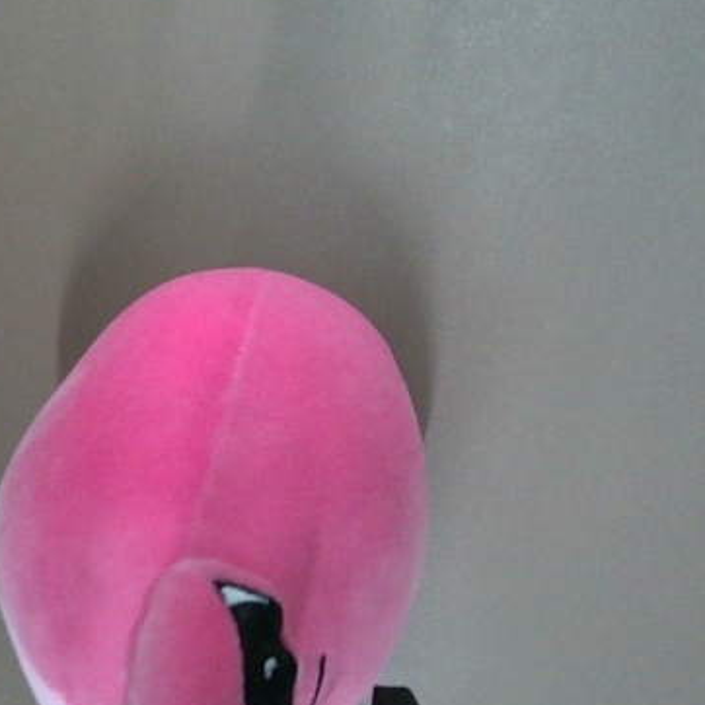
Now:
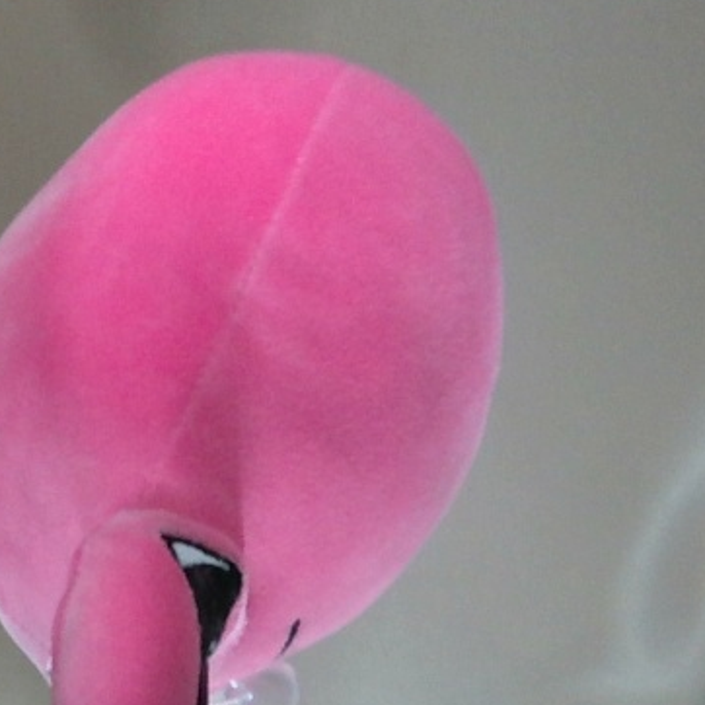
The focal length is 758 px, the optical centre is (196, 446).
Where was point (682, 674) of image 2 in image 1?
out of view
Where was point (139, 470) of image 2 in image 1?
moved
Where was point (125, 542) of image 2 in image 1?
moved
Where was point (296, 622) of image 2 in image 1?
moved
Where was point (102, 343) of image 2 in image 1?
moved
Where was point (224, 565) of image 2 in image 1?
moved
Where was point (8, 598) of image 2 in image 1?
moved
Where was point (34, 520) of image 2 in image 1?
moved
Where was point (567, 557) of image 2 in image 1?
out of view
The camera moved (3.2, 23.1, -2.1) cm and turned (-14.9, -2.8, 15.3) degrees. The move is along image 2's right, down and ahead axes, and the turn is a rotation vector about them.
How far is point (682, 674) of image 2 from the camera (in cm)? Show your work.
In image 1: out of view, so can't triangulate
Depth ≈ 64.8 cm
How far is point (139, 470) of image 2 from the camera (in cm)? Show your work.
In image 1: it moved, so can't triangulate
Depth ≈ 14.3 cm
